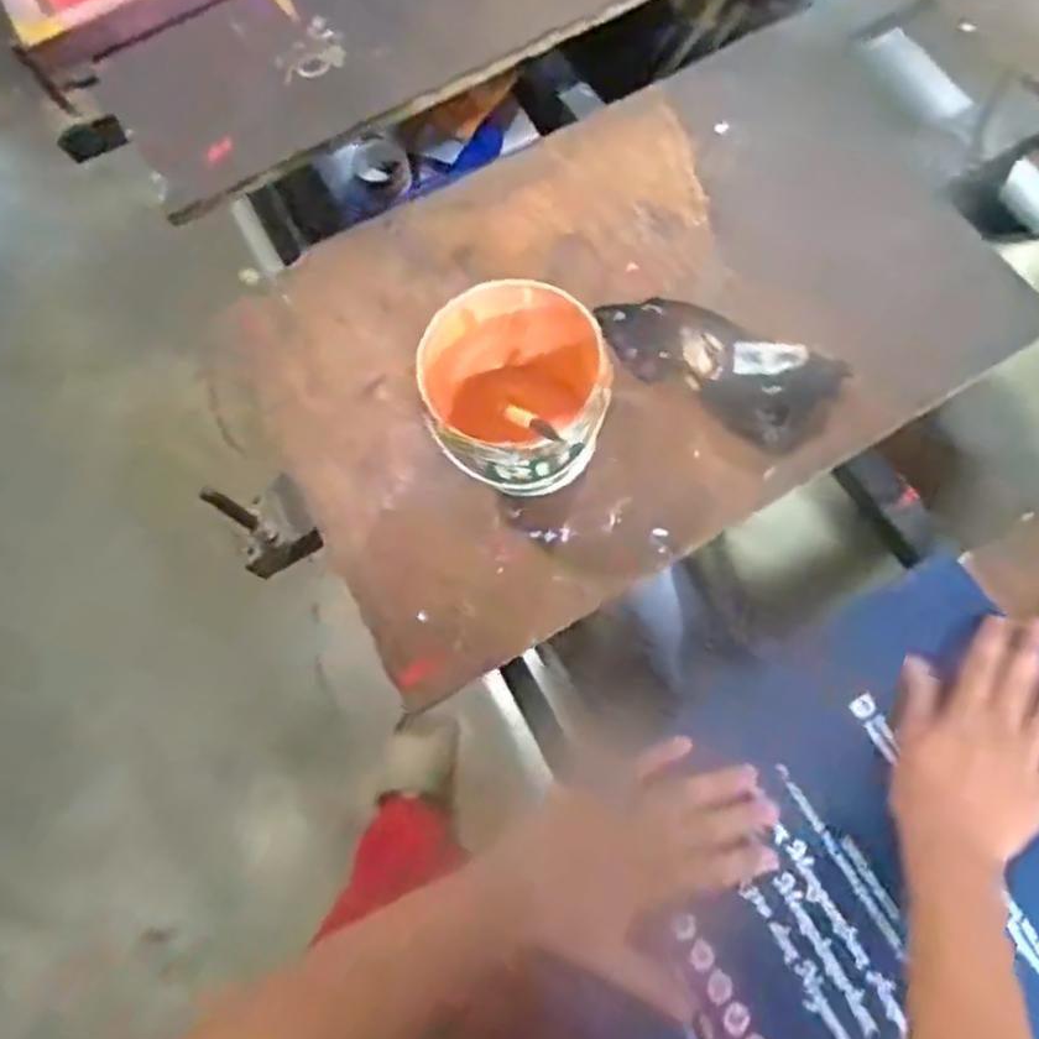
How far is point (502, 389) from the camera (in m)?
0.54
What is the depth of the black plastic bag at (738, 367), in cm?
64.7
